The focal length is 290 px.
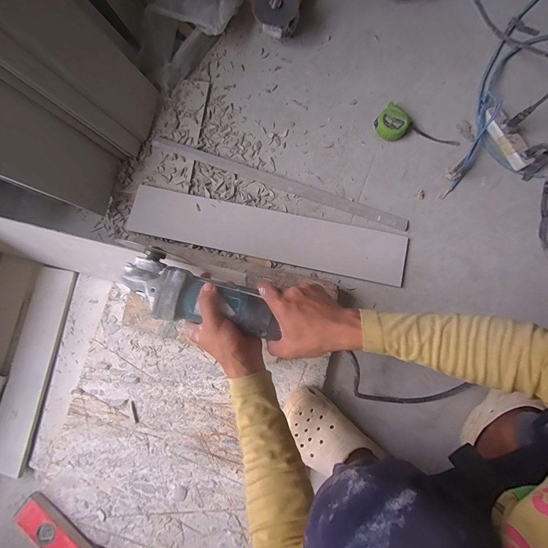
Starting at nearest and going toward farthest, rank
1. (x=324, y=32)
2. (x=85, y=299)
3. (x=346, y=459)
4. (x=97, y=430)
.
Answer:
1. (x=346, y=459)
2. (x=97, y=430)
3. (x=85, y=299)
4. (x=324, y=32)

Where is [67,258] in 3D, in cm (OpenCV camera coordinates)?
(-41.0, -3.0, 57.2)

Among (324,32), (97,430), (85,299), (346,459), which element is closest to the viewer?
(346,459)

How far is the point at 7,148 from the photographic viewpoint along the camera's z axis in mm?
495

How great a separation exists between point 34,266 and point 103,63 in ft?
1.506

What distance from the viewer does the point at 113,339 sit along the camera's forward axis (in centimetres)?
59.2

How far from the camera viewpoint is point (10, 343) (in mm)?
633

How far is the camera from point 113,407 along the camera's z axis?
0.569 meters

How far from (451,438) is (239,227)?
1.953ft

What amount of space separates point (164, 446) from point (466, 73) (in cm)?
103.7

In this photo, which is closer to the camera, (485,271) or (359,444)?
(359,444)

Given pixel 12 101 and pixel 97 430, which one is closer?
pixel 12 101

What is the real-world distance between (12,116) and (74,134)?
9.6cm

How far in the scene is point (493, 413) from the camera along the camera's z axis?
51.4 cm

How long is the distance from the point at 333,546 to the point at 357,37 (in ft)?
2.985

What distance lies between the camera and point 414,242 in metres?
0.605

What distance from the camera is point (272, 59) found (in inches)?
27.43

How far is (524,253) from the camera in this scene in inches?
23.36

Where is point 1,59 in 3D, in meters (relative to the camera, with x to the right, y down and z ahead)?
(-0.426, -0.335, 0.451)

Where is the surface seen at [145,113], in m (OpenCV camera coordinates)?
(-0.293, -0.366, 0.657)

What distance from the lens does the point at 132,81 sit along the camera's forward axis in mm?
620

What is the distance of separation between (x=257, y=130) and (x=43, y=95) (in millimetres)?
402
